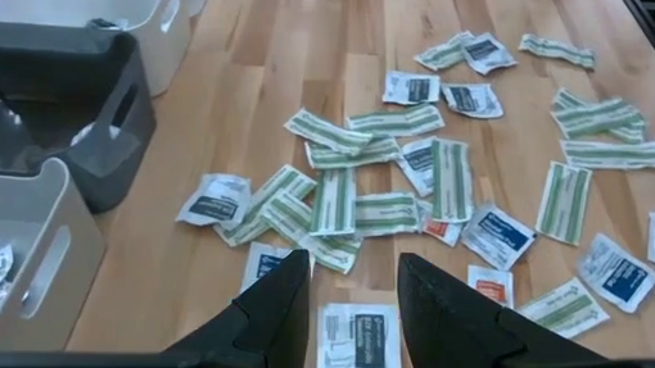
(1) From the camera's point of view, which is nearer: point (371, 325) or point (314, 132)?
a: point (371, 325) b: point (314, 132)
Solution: a
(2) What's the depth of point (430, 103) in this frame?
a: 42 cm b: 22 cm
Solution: a
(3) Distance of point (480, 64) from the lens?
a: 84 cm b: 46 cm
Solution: b
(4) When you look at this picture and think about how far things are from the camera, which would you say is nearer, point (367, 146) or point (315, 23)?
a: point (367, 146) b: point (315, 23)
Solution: a
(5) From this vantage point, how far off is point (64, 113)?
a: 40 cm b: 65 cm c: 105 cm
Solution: a
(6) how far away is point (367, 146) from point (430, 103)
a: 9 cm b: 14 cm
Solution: a
